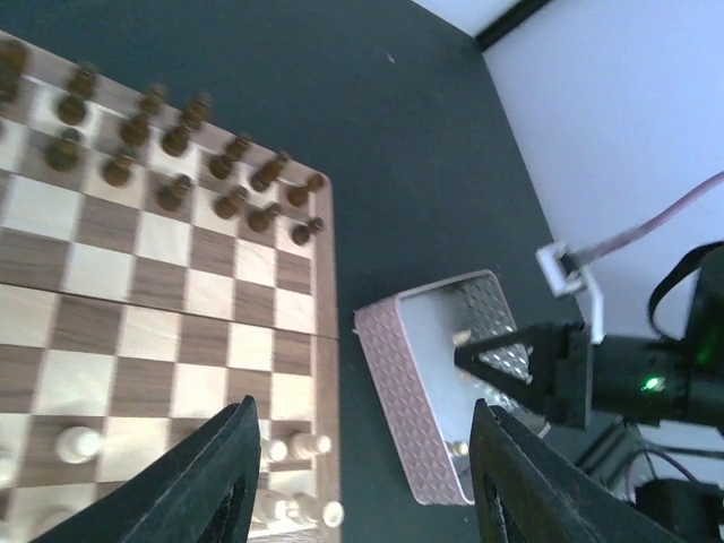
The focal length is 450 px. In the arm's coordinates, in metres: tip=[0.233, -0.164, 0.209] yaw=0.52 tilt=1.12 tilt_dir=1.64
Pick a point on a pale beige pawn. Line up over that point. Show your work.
Pale beige pawn: pixel (79, 444)
Going straight down, the gripper lands at: (122, 472)
Error right in the picture ≈ -0.025 m
Error up in the picture ≈ 0.009 m
Picture right, in the arm's axes = (cos(yaw), sin(yaw)) = (cos(0.52), sin(0.52)) = (0.868, 0.497)
Picture up, in the arm's axes = (-sin(yaw), cos(yaw)) = (-0.497, 0.868)
Move = error right × picture right + error up × picture up = -0.025 × (0.868, 0.497) + 0.009 × (-0.497, 0.868) = (-0.026, -0.005) m
New position = tip + move = (0.233, -0.164) + (-0.026, -0.005) = (0.207, -0.169) m
Distance to move = √((-0.026)² + (-0.005)²) = 0.026 m
Already lined up (within 0.02 m)? 0.026 ≥ 0.02, so no
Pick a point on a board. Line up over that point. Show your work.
Board: pixel (147, 316)
Going straight down, the gripper lands at: (122, 472)
Error right in the picture ≈ -0.008 m, after correcting for the viewing angle (in raw pixels, the point is right of the landing spot)
Error up in the picture ≈ 0.078 m
Picture right, in the arm's axes = (cos(yaw), sin(yaw)) = (cos(0.52), sin(0.52)) = (0.868, 0.497)
Picture up, in the arm's axes = (-sin(yaw), cos(yaw)) = (-0.497, 0.868)
Move = error right × picture right + error up × picture up = -0.008 × (0.868, 0.497) + 0.078 × (-0.497, 0.868) = (-0.046, 0.064) m
New position = tip + move = (0.233, -0.164) + (-0.046, 0.064) = (0.187, -0.100) m
Distance to move = √((-0.046)² + 0.064²) = 0.079 m
Already lined up (within 0.02 m)? 0.079 ≥ 0.02, so no
